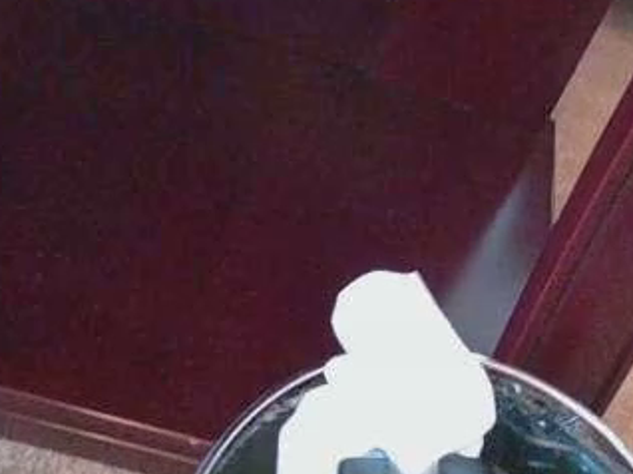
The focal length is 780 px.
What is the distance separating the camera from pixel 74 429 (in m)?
0.529

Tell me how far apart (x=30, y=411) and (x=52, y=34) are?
363mm

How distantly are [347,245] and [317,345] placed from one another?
0.101 meters

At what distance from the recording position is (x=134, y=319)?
0.562m

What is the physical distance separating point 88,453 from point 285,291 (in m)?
0.183

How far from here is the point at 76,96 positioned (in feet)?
2.263

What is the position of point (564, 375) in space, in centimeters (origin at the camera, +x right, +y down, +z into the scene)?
(14.0, 7.8, 42.5)

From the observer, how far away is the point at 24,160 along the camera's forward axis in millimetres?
638

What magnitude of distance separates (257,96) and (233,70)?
0.037 metres

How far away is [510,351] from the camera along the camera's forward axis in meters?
0.431

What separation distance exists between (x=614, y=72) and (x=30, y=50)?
659 mm

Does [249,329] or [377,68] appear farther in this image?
[377,68]

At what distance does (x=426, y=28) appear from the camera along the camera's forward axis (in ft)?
2.384

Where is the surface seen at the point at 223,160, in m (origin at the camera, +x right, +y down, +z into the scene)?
(-0.077, -0.064, 0.674)

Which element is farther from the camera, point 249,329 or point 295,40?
point 295,40

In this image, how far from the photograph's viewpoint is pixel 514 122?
77.6 cm

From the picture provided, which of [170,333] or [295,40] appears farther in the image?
[295,40]

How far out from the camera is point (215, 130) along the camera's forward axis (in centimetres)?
69.5

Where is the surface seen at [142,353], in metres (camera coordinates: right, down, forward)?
(-0.120, 0.081, 0.546)

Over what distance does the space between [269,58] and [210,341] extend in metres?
0.315

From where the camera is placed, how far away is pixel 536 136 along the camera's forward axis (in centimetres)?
77.7
